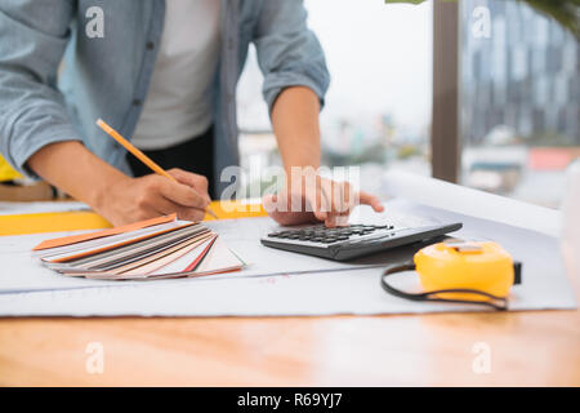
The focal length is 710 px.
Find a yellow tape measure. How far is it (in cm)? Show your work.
Position in the image: (460, 274)
Edge pixels: (383, 274), (520, 274)
Size in pixels = 520 - 383 = 137 px
Real size ≈ 10.3 cm
Depth = focal length · real size / size in pixels = 710 · 10.3 / 137 = 53.4 cm
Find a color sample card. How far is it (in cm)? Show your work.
Position in the image: (141, 252)
Edge pixels: (35, 254), (241, 260)
Size in pixels = √((241 - 35)² + (260 - 254)²) = 206 px
Real size ≈ 18.9 cm
Depth = focal length · real size / size in pixels = 710 · 18.9 / 206 = 65.1 cm
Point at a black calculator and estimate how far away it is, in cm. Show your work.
Position in the image: (352, 238)
Edge pixels: (262, 243), (460, 227)
Size in pixels = √((460 - 262)² + (243 - 227)²) = 199 px
Real size ≈ 18.7 cm
Depth = focal length · real size / size in pixels = 710 · 18.7 / 199 = 66.7 cm
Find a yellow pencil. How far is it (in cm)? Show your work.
Position in the image: (139, 154)
Edge pixels: (97, 120), (217, 217)
Size in pixels = √((217 - 97)² + (217 - 120)²) = 154 px
Real size ≈ 16.8 cm
Depth = focal length · real size / size in pixels = 710 · 16.8 / 154 = 77.5 cm
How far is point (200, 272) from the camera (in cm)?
60.8
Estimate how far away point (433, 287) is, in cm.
54.6
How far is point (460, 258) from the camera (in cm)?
52.8
